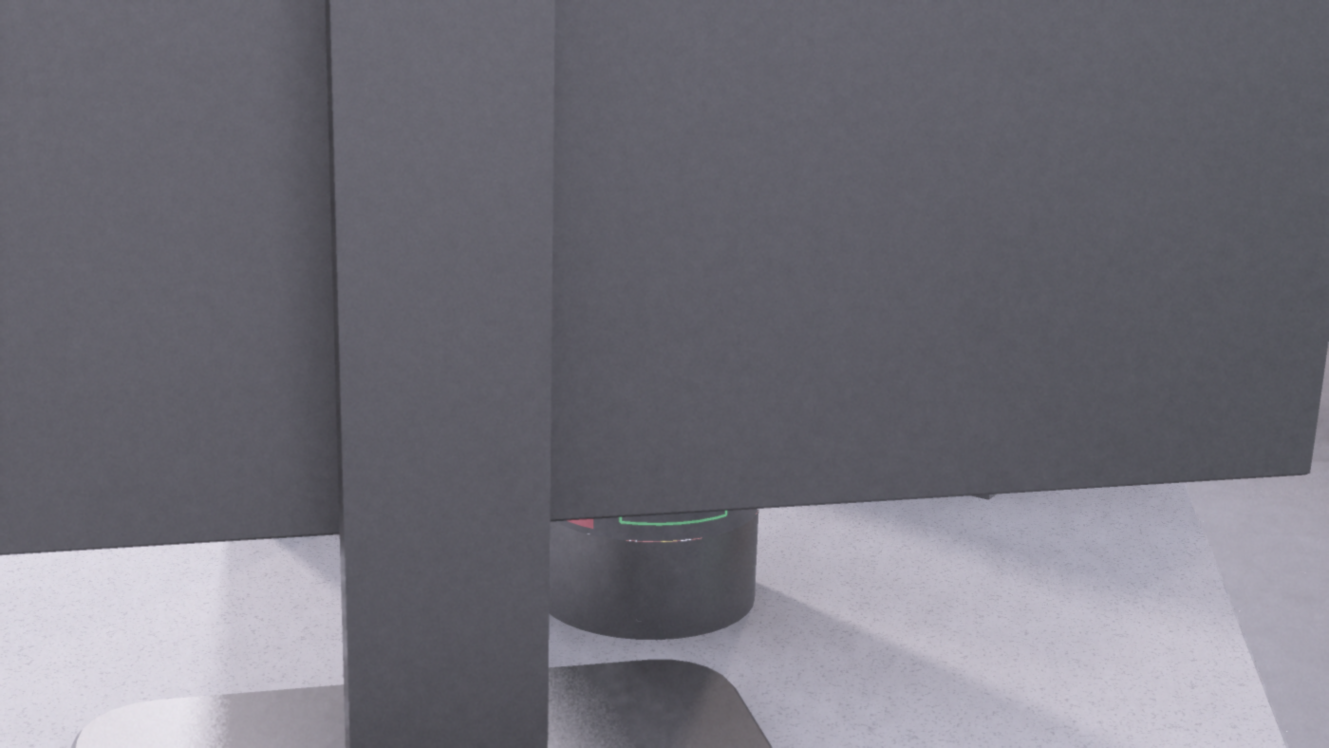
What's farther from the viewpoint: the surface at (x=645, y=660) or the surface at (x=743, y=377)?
surface at (x=645, y=660)

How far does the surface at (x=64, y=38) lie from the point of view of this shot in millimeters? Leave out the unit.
422

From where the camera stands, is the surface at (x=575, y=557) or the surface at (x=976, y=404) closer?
surface at (x=976, y=404)

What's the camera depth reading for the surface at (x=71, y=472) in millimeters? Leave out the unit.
453

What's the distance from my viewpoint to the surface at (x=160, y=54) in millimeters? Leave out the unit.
429

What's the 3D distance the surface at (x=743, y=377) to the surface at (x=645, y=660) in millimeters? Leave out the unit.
156

